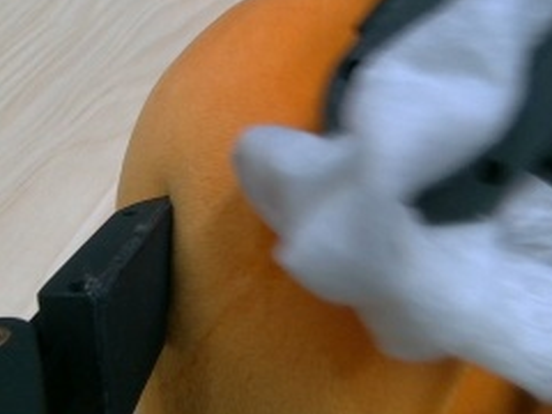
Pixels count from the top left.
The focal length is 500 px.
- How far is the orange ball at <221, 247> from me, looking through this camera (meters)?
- 0.083 m
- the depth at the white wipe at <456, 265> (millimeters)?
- 59 mm
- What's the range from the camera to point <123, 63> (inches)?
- 9.1 in
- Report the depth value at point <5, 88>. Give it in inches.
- 8.5 in
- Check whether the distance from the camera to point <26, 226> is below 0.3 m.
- yes
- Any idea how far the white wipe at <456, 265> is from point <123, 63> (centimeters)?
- 20.8 cm
